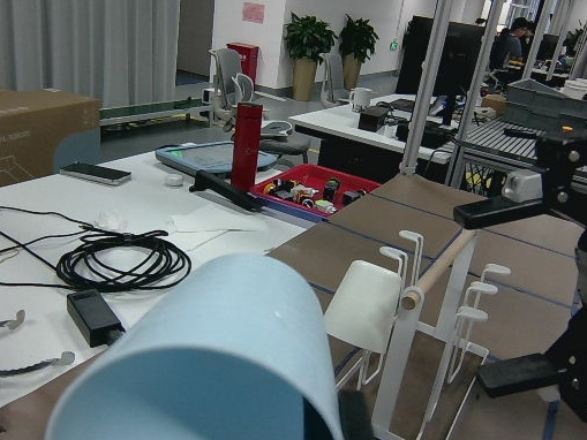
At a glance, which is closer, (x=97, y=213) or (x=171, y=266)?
(x=171, y=266)

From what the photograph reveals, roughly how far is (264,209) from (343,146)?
102.3 centimetres

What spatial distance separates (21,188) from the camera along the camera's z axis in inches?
48.34

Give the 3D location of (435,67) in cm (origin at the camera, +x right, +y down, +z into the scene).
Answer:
(34.5, -37.2, 130.6)

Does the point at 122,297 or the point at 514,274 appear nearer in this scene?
the point at 122,297

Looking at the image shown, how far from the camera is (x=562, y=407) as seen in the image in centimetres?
64.4

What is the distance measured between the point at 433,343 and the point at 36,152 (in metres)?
2.742

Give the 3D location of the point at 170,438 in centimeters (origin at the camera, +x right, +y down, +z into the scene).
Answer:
(-4.1, 7.3, 17.7)

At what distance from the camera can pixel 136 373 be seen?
0.174 metres

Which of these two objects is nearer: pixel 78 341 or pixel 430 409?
pixel 430 409

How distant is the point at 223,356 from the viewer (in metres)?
0.198

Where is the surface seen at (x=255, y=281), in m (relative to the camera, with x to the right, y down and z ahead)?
(-0.013, 0.021, 0.177)

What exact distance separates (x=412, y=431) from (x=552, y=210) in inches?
15.68

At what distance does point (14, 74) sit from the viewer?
139.79 inches

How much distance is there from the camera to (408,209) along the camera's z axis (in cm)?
120.7

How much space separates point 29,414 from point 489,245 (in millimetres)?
867

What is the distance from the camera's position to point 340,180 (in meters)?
1.473

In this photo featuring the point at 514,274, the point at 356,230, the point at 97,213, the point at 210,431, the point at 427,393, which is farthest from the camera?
the point at 97,213

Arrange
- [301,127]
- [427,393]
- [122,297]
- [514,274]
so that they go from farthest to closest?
1. [301,127]
2. [514,274]
3. [122,297]
4. [427,393]

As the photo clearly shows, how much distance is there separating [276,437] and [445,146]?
2.039 m

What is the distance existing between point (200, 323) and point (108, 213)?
106.9cm

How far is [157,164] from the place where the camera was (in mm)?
1495

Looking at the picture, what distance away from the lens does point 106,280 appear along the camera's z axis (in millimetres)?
897
